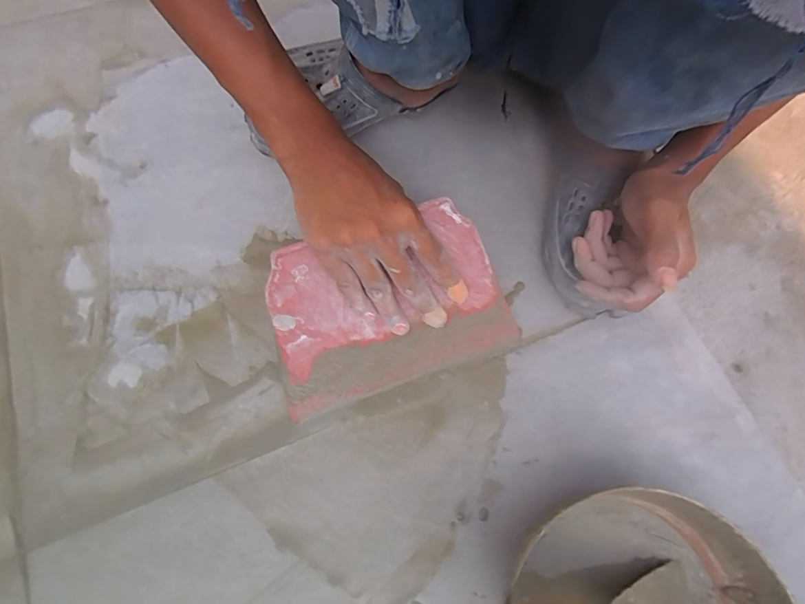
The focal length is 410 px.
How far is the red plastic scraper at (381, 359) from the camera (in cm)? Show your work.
Edges: (275, 340), (490, 264)
Actual span ~ 19.3 cm
Span in pixels = sqrt((490 - 275)**2 + (340 - 264)**2) = 228 px
Distance from the camera = focal length * actual span / span in pixels = 410 * 19.3 / 228 = 34.7 cm
